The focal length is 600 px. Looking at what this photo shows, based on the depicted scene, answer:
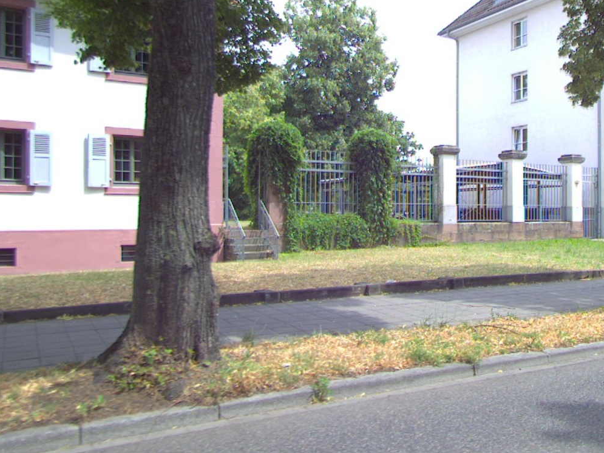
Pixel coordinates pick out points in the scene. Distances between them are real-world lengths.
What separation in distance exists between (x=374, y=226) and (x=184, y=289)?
15.7 meters

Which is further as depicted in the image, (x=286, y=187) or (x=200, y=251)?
(x=286, y=187)

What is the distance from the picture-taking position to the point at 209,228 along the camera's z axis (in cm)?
508

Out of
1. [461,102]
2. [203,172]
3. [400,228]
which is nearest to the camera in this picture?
[203,172]

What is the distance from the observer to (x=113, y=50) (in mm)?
10436

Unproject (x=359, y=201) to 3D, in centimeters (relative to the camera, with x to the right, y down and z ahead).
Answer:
(200, -83, 2028)

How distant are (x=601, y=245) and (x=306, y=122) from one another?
891 inches

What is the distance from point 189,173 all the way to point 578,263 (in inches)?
447

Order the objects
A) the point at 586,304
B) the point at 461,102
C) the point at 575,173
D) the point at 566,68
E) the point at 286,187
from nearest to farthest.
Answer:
the point at 586,304 → the point at 566,68 → the point at 286,187 → the point at 575,173 → the point at 461,102

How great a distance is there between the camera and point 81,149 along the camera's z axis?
1666 cm

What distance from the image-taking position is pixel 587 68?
37.4 feet

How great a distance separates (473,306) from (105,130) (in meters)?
12.1

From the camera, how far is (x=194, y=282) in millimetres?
4996

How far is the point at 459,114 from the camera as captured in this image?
3413 cm

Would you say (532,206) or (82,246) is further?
(532,206)

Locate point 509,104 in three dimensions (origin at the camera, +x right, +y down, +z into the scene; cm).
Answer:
(1098, -620, 3032)

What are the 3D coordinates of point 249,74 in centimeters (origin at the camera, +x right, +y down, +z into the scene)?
(-91, -262, 1088)

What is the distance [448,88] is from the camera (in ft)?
114

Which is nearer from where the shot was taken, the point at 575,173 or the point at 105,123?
the point at 105,123

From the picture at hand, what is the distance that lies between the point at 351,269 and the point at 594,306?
18.0 ft

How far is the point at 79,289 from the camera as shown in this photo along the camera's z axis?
971cm

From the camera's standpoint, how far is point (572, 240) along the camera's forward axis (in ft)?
67.9

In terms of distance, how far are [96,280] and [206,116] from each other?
6.39 metres
